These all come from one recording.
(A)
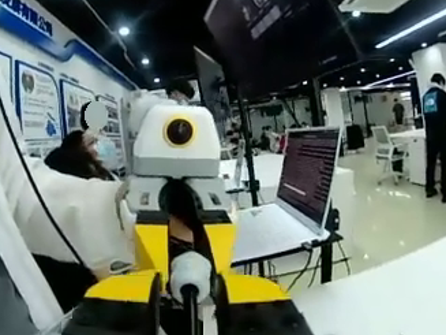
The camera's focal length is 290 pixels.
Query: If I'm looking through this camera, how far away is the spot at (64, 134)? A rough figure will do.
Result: Roughly 7 ft
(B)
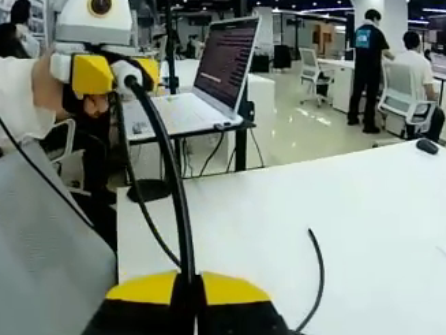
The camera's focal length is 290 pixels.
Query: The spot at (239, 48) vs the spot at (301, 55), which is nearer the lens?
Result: The spot at (239, 48)
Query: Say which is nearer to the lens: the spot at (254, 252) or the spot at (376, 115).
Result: The spot at (254, 252)
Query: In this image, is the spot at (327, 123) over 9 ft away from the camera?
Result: Yep
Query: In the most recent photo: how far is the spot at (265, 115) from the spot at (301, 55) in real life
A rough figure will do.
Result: Roughly 9 ft
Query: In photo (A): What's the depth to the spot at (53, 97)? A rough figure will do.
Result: Roughly 7 ft
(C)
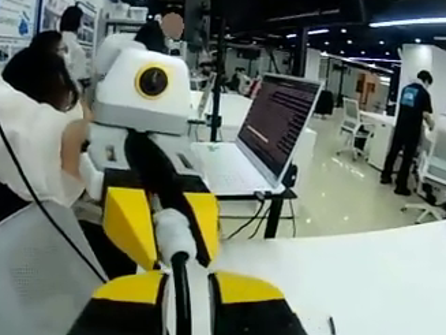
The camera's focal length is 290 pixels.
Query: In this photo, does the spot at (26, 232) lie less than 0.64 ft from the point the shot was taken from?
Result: Nope
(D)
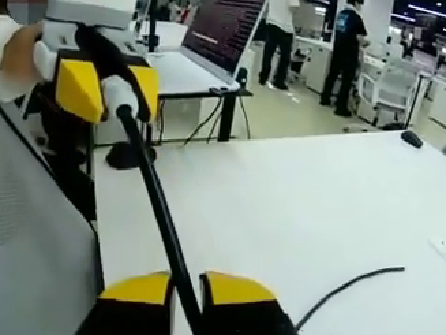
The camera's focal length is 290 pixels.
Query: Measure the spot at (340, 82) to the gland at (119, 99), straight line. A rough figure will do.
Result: Roughly 12 ft
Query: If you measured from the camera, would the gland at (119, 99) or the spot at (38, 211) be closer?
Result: The gland at (119, 99)
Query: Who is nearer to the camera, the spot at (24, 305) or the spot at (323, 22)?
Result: The spot at (24, 305)
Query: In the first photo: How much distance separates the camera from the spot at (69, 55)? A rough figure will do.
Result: Roughly 8 ft
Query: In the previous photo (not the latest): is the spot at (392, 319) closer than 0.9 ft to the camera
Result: Nope
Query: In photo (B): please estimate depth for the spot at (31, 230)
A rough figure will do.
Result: Roughly 1 ft
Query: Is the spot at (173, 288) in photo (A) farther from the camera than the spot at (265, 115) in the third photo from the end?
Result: Nope
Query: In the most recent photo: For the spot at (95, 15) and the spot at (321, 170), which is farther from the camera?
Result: The spot at (321, 170)
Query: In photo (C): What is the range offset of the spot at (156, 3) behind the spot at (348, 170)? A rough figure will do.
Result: Roughly 2 ft
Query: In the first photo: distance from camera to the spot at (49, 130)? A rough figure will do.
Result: Roughly 7 ft
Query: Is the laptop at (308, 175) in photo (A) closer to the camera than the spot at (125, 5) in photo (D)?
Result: Nope
